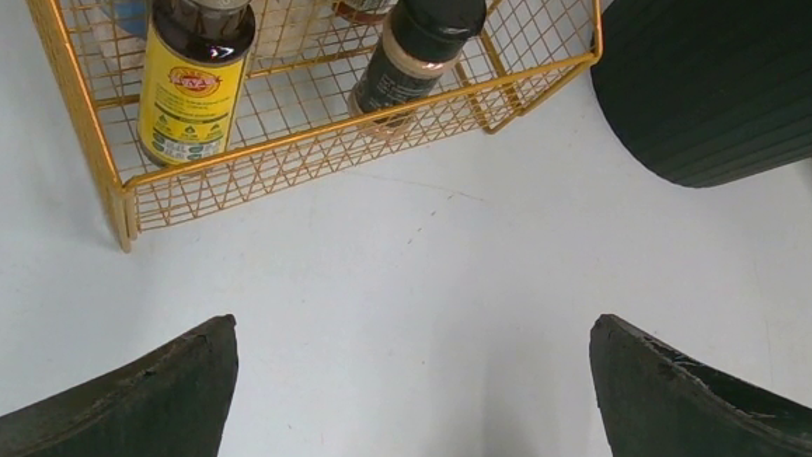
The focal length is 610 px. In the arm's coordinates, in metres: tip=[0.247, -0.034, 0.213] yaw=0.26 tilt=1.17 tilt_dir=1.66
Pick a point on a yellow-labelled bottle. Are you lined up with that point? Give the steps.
Yellow-labelled bottle: at (202, 14)
Where the gripper would land if it went straight down: (275, 379)
Offset right in the image ≈ -0.056 m
Offset up in the image ≈ 0.111 m
Image right, in the arm's axes = (cos(yaw), sin(yaw)) = (cos(0.26), sin(0.26)) = (0.966, 0.257)
Image up, in the arm's axes = (-sin(yaw), cos(yaw)) = (-0.257, 0.966)
Move = offset right · image right + offset up · image up = -0.056 · (0.966, 0.257) + 0.111 · (-0.257, 0.966) = (-0.083, 0.093) m
New position = tip + move = (0.247, -0.034) + (-0.083, 0.093) = (0.164, 0.059) m
Length of the move = √((-0.083)² + 0.093²) = 0.125 m
Lined up (within 0.02 m)? 0.125 ≥ 0.02, so no
